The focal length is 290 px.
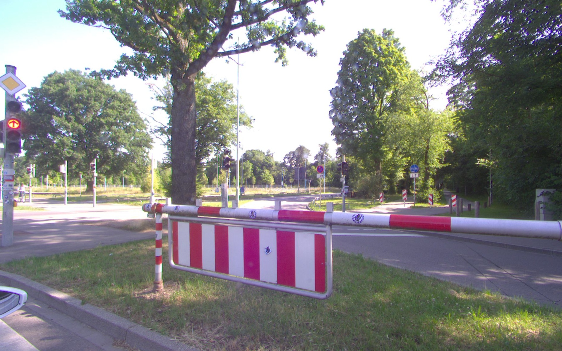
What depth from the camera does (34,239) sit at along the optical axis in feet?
25.1

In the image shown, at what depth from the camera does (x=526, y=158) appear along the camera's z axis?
13.2m

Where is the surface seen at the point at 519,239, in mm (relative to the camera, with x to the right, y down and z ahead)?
(7368, 1734, 8882)

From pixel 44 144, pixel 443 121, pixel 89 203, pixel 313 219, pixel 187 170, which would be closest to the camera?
pixel 187 170

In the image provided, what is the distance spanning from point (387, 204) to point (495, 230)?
50.2 ft

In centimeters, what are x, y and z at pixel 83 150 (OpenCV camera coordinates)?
(-3099, -457, 4500)

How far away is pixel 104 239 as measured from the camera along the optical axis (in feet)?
25.3

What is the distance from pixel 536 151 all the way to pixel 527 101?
15.3ft

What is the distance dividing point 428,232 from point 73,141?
60.1 metres

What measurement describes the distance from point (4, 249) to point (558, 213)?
17805 millimetres

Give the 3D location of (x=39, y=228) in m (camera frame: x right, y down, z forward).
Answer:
(-8.04, 1.51, 9.57)

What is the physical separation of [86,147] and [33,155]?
8188 mm

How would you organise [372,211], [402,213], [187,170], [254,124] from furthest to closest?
[254,124]
[372,211]
[402,213]
[187,170]

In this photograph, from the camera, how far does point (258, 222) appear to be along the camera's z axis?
41.3 feet

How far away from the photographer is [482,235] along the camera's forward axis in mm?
9546

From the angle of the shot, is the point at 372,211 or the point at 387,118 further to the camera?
the point at 387,118

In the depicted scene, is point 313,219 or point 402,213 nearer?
point 313,219

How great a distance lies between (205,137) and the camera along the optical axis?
27751 millimetres

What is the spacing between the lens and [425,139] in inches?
948

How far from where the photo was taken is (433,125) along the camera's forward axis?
22092 millimetres

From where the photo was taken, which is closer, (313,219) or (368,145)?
(313,219)

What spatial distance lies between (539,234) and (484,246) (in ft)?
9.34

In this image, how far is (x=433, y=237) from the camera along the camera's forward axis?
10.0m
